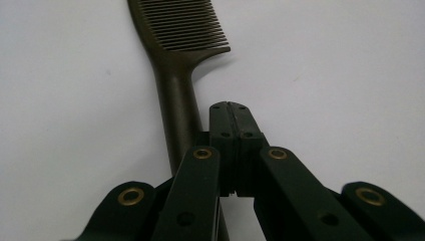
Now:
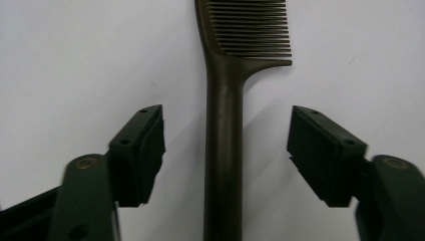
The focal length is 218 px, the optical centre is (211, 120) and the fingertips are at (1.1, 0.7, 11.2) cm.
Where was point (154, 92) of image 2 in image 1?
[110, 80]
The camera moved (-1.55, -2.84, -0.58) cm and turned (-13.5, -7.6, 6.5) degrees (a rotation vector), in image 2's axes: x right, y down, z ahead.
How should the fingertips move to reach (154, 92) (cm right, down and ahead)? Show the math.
In image 1: (110, 80)
Lens distortion: small
Without the rotation = (110, 80) rotated by (13.5, 7.6, -6.5) degrees = (131, 38)
Shift in y = 38 − 92 = -54 px
Pixels from centre = 38 − 120 = -82 px
Depth = (focal length × move down − pixels from centre × move ahead) / shift = (218 × (-2.84) − (-82) × (-0.58)) / (-54) = (-619.12 − 47.56) / (-54) = -666.68 / (-54) = 12.3 cm
Right of the camera = (x − centre x) × depth / focal length = (154 − 211) × 12.3 / 218 = -3.2 cm
Down from the camera = (y − centre y) × depth / focal length = (92 − 120) × 12.3 / 218 = -1.6 cm
From the fingertips = (right, down, depth) − fingertips = (-3.2, -1.6, 12.3) − (1.1, 0.7, 11.2) = (-4.3, -2.3, 1.1) cm
Between the fingers? no
